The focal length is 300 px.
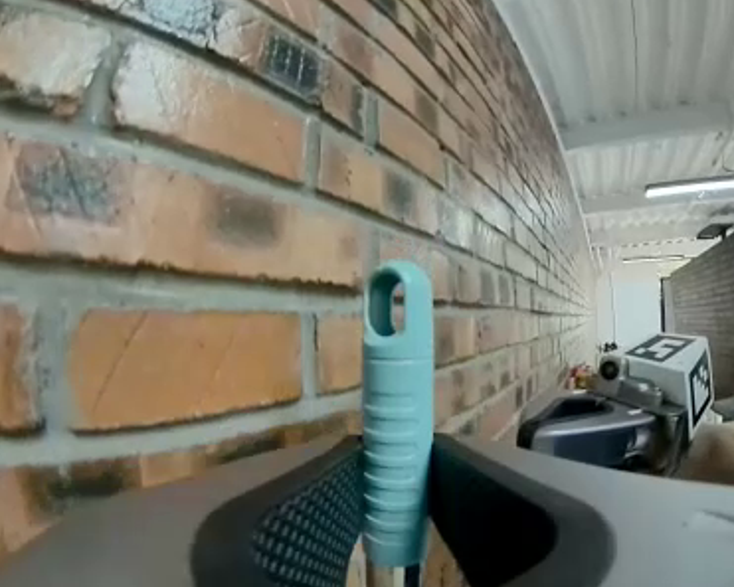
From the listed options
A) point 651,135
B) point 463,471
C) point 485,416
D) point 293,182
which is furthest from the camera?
point 651,135

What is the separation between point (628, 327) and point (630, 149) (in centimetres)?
278.1

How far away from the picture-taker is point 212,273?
0.136m

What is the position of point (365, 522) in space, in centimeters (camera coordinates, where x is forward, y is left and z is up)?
(10.0, 0.2, -8.9)

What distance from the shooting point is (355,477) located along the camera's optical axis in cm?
9.9

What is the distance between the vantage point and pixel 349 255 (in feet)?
0.661

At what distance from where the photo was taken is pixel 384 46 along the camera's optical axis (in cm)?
24.1

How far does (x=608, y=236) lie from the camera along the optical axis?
374.5cm

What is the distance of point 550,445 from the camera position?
16.2 cm

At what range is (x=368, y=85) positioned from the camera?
0.732 ft

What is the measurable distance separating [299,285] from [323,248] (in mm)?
30

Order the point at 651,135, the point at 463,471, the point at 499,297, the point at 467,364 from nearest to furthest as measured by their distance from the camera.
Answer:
the point at 463,471 < the point at 467,364 < the point at 499,297 < the point at 651,135

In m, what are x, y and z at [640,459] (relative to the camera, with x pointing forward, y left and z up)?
(0.161, -0.210, -0.134)

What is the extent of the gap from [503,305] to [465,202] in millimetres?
182

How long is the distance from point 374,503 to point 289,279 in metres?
0.119

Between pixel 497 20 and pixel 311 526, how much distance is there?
1.162 meters

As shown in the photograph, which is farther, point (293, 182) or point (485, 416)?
point (485, 416)

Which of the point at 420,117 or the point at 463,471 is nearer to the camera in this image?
the point at 463,471

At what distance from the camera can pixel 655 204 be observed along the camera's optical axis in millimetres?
2612

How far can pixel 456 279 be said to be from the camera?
0.318 meters

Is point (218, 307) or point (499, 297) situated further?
point (499, 297)

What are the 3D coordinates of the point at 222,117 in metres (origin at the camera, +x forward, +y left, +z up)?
(0.138, 0.078, 0.092)

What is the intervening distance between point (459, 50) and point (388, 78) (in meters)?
0.272
